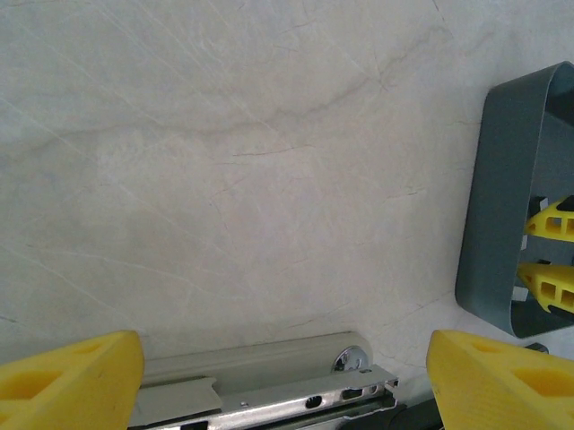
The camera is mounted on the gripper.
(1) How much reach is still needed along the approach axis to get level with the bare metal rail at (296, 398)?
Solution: 0.033 m
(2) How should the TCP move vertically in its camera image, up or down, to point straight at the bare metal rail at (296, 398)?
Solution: down
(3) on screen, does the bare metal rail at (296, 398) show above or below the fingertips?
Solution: below
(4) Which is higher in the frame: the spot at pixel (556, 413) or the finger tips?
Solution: the finger tips
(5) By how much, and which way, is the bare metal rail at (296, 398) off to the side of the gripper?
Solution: 0.006 m right
